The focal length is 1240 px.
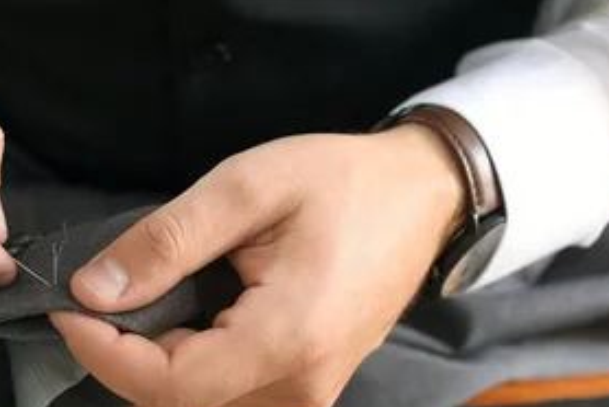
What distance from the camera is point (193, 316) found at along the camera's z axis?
0.51m

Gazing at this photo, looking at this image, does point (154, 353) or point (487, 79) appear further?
point (487, 79)

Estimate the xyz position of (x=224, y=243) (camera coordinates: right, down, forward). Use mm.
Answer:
(-31, 16, 481)

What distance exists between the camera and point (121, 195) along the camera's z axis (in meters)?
0.73

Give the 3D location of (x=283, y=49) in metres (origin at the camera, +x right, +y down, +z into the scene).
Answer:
(-0.01, -0.08, 0.65)

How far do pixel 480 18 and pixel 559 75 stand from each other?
0.11 metres

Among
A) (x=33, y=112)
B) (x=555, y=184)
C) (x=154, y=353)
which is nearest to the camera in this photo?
(x=154, y=353)

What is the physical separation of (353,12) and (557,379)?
0.72 feet

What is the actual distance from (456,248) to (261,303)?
130mm

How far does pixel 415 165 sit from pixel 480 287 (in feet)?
0.42

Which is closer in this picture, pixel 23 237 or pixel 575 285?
pixel 23 237

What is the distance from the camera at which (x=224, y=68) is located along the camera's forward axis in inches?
25.9

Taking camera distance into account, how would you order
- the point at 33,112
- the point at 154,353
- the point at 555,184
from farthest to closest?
the point at 33,112 > the point at 555,184 > the point at 154,353

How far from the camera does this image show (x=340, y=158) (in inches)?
20.5

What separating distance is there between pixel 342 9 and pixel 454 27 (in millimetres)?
81

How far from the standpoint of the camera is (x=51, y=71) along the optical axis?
2.28 ft

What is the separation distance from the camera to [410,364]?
630 mm

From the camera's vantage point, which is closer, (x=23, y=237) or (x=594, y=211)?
(x=23, y=237)

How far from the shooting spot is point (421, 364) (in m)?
0.63

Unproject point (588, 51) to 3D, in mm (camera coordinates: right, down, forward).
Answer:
(141, -76, 629)

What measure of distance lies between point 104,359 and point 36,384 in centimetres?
5

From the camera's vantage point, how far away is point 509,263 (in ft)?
2.01

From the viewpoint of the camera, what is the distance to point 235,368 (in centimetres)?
48
